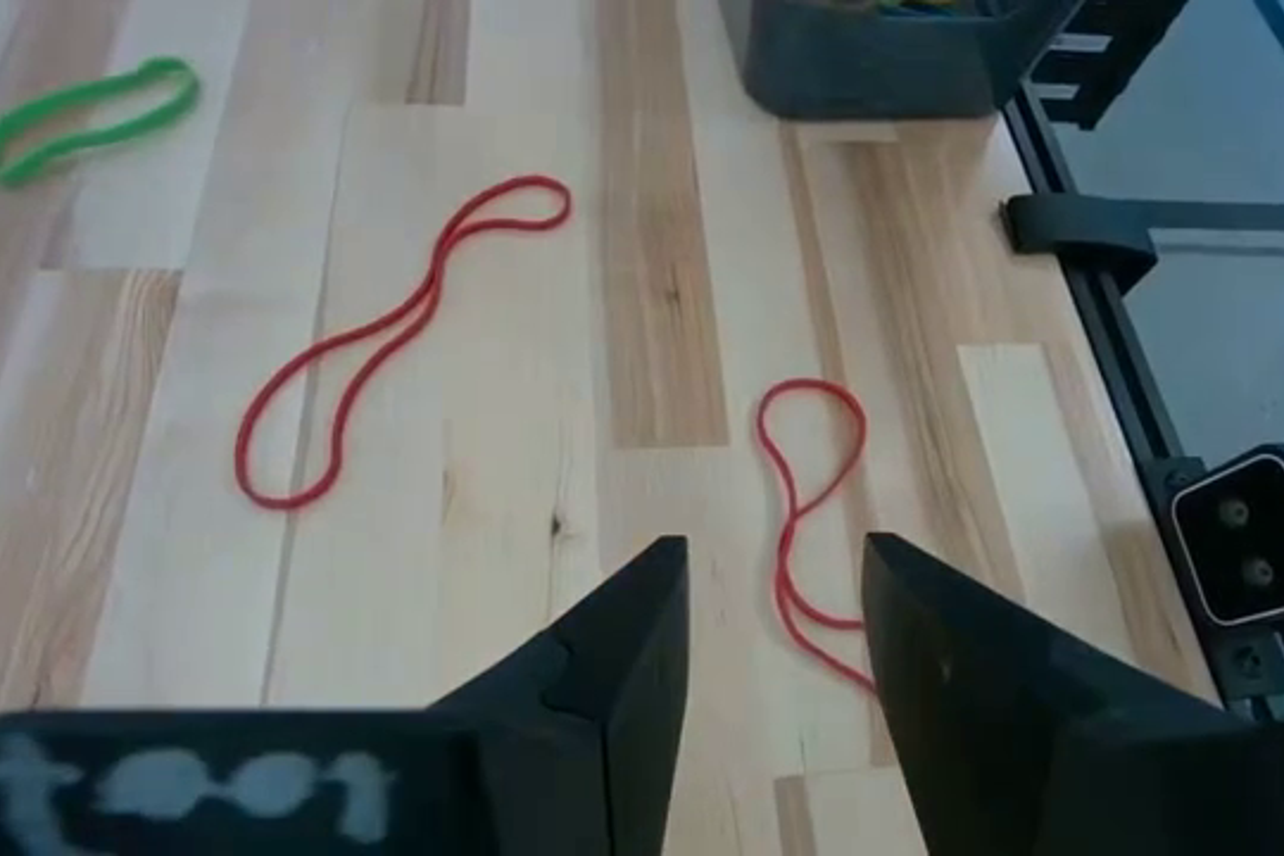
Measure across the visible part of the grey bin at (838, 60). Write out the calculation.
True span ≈ 12.2 cm
Edges: (738, 59), (1037, 59)
Span in the image = 1037 − 738 = 299 px
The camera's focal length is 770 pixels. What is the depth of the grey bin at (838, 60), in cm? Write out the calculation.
Distance from the camera = focal length × true span ÷ span in the image = 770 × 12.2 ÷ 299 = 31.4 cm
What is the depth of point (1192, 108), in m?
1.689
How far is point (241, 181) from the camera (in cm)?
27.3
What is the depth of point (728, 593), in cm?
22.9
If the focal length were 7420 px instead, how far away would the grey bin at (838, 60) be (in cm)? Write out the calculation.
Distance from the camera = focal length × true span ÷ span in the image = 7420 × 12.2 ÷ 299 = 302.8 cm
